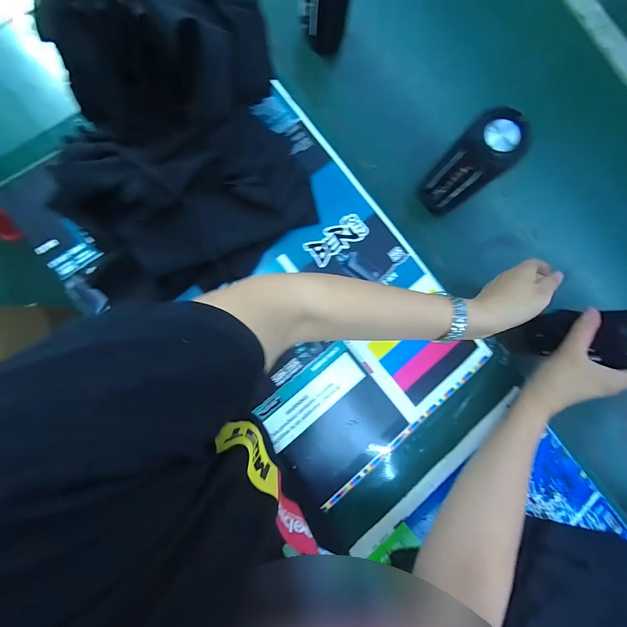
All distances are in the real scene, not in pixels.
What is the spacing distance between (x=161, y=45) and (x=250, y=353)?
25.8 cm

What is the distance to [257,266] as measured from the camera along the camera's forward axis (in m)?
0.377

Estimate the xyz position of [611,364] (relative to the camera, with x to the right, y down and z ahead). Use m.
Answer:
(0.338, 0.057, 0.341)

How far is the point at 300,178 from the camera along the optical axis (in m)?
0.399

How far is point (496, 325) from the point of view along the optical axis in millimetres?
325

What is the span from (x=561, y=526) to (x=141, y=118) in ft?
2.278

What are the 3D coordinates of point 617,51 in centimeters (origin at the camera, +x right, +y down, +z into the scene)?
(49.3, -42.5, 48.8)

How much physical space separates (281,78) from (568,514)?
0.721 meters

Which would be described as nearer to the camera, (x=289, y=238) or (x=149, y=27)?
(x=149, y=27)

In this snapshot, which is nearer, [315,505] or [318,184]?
[315,505]

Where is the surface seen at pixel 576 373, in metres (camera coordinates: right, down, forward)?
(0.310, 0.071, 0.354)

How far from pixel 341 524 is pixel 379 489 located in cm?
6.3

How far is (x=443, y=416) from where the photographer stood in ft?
1.340

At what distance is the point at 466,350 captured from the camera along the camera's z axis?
0.422 metres

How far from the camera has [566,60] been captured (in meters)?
0.512

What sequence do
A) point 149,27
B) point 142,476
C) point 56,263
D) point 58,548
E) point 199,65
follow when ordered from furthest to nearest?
1. point 56,263
2. point 199,65
3. point 149,27
4. point 142,476
5. point 58,548

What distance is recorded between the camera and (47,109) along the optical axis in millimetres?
389

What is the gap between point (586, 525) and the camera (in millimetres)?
417

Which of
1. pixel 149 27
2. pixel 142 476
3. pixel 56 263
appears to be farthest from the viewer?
pixel 56 263

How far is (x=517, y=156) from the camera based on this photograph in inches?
12.58

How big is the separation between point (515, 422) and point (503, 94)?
25.41 inches

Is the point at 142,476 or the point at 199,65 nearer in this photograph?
the point at 142,476

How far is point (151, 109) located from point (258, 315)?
0.211m
